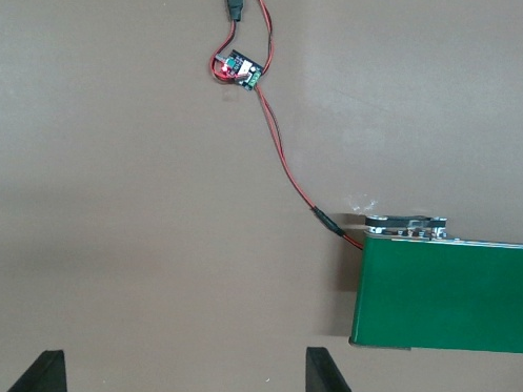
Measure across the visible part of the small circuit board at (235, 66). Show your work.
Physical size ≈ 5.9 cm
Opposite edges: (220, 56), (257, 80)
Size in the image = √((257 − 220)² + (80 − 56)²) = 44 px
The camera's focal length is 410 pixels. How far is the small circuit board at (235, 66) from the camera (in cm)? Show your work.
Depth = focal length × physical size / size in the image = 410 × 5.9 / 44 = 55.0 cm
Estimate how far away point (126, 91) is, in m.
0.553
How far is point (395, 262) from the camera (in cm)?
53.1
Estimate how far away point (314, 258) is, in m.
0.598
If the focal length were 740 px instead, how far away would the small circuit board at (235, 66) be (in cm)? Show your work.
Depth = focal length × physical size / size in the image = 740 × 5.9 / 44 = 99.2 cm
